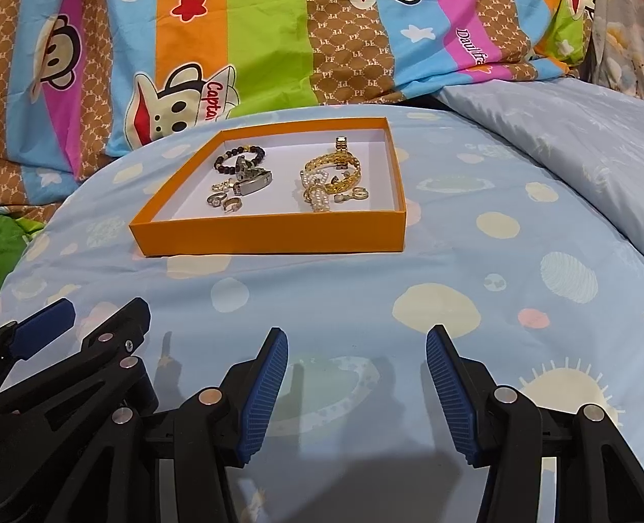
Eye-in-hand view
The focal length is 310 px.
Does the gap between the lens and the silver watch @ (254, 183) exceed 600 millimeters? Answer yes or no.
No
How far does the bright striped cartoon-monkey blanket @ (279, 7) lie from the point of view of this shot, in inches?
Its depth is about 17.1 inches.
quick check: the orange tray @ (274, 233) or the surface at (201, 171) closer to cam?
The orange tray @ (274, 233) is the nearer one.
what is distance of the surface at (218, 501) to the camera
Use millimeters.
Somewhere near 45 millimeters.
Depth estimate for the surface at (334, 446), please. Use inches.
The camera is 4.8 inches from the surface at (334, 446).
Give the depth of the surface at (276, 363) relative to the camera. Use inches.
The surface at (276, 363) sits about 4.2 inches away.
